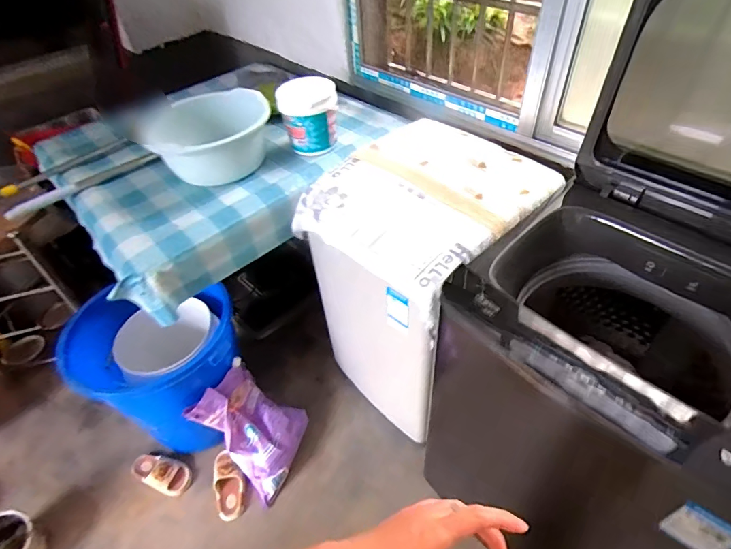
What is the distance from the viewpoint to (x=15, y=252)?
1.431 m

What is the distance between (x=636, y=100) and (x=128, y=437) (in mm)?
1902

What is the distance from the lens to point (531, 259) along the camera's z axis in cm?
89.8

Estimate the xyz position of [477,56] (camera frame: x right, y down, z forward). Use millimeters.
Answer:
(369, -718, 1401)

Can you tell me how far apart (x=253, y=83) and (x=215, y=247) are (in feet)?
2.848

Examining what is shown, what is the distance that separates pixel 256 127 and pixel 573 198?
2.814 feet

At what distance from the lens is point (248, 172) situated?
125.1 cm

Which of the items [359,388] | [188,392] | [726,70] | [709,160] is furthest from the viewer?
[359,388]

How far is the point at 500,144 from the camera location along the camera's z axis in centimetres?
118.4

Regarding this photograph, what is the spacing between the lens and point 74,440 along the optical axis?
1.518m

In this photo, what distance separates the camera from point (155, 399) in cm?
117.2

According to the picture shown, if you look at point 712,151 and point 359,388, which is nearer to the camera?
point 712,151

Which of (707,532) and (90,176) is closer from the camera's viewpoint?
(707,532)

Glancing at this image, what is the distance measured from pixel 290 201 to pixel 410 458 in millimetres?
937

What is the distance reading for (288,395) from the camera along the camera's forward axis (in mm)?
1664

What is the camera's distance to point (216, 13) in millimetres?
2015

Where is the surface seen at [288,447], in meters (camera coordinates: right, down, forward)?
(-0.247, 0.559, 1.369)

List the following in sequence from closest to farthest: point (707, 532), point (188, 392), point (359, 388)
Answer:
point (707, 532)
point (188, 392)
point (359, 388)

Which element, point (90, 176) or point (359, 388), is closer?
point (90, 176)

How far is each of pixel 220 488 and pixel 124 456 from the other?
427mm

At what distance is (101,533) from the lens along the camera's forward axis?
1330 millimetres

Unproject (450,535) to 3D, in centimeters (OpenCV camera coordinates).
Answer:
(7.0, 21.4, 34.9)

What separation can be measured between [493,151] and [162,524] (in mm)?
1522
